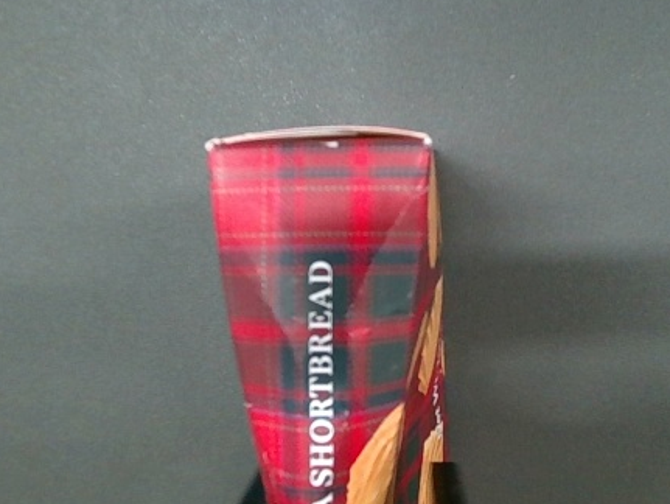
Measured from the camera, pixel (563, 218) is 20 centimetres away.
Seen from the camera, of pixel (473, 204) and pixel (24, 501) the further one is pixel (24, 501).
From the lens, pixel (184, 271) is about 22 centimetres away.
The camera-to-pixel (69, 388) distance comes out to 23 centimetres.
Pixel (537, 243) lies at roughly 20 centimetres from the camera.
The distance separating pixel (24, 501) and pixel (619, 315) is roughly 23 centimetres.
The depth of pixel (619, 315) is 20 centimetres.
